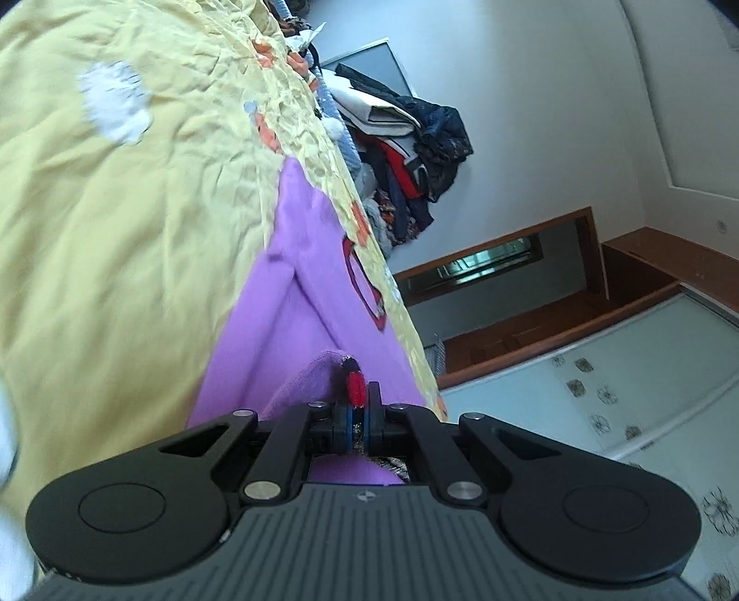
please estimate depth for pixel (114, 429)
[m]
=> 0.10
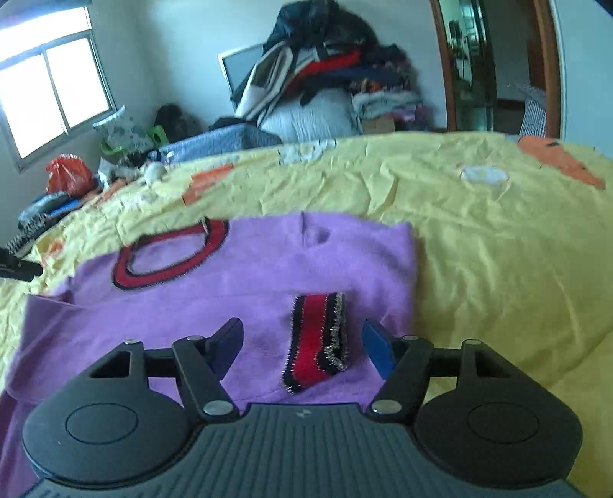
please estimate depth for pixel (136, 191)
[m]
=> 0.61
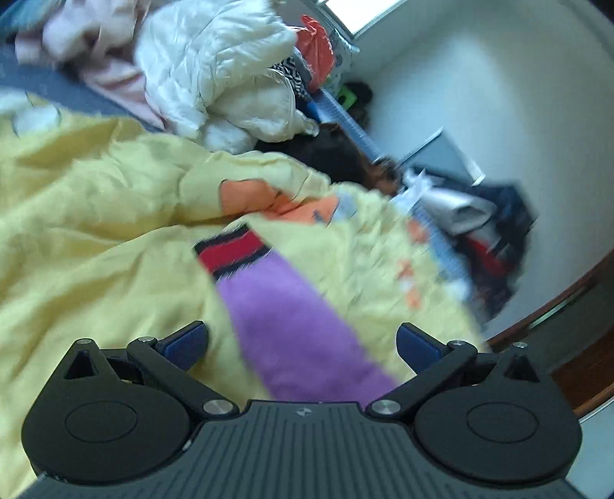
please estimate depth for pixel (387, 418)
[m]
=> 0.06
